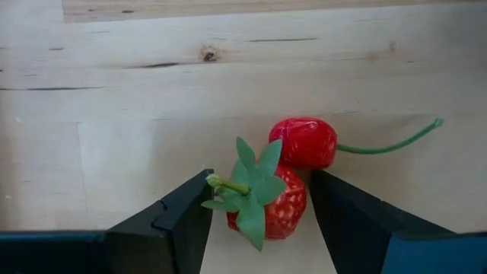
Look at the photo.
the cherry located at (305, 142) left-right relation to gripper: right
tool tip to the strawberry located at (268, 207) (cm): 2.2
